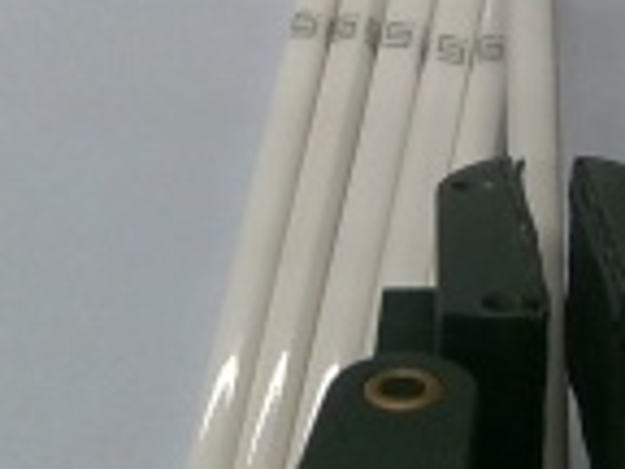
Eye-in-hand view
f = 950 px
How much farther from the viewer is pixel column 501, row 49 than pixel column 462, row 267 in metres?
0.065 m.

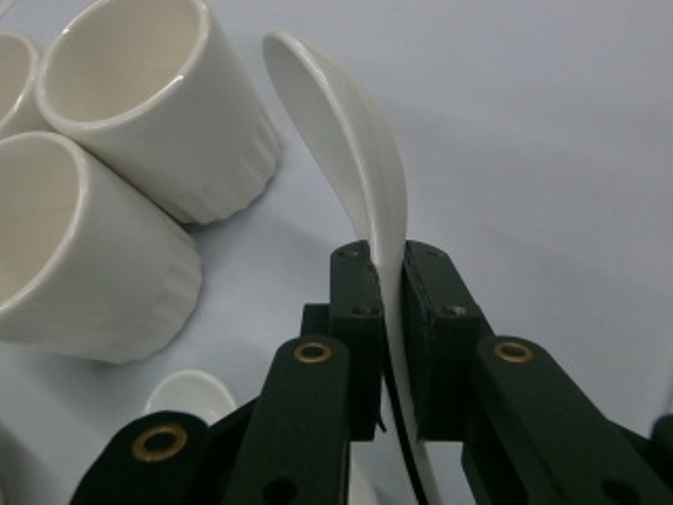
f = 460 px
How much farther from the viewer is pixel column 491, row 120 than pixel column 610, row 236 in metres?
0.029 m.

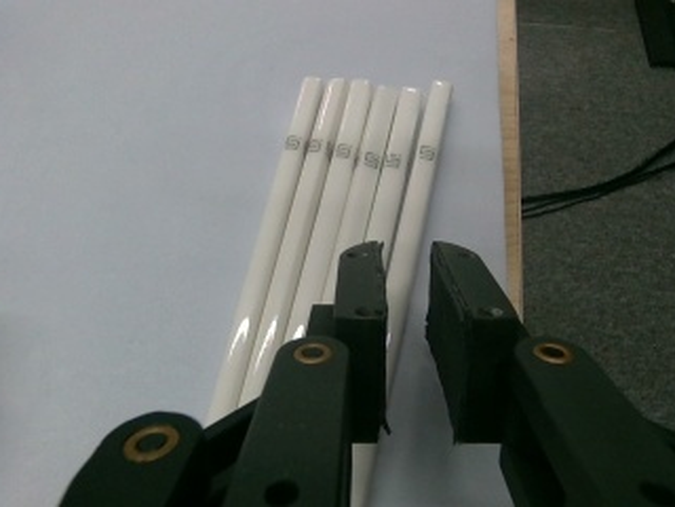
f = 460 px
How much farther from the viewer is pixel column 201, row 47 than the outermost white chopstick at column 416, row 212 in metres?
0.048 m.

